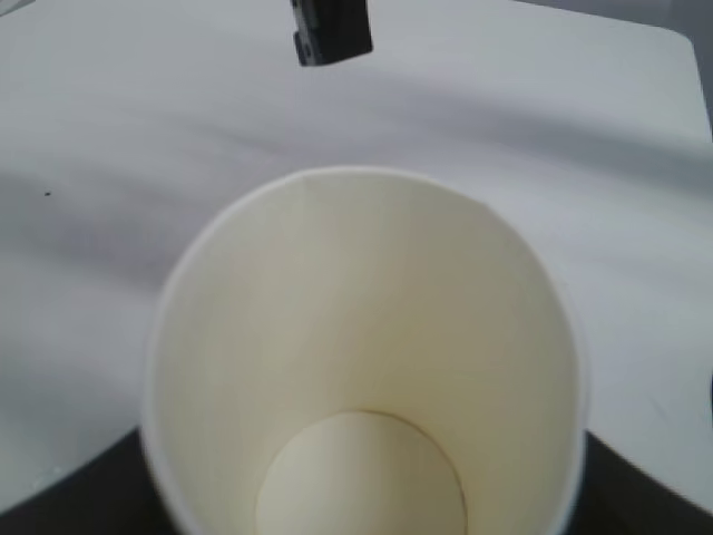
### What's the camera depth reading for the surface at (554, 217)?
About 31.3 cm from the camera.

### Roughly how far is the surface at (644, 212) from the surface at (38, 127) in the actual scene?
approx 36.8 cm

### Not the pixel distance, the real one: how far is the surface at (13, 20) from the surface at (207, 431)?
I get 48.2 cm.

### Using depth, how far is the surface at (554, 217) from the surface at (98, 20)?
I'd say 39.4 cm.

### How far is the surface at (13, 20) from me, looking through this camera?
Depth: 44.9 cm.

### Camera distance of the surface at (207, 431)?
The depth is 10.0 cm.

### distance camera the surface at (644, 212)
About 32.4 cm from the camera.

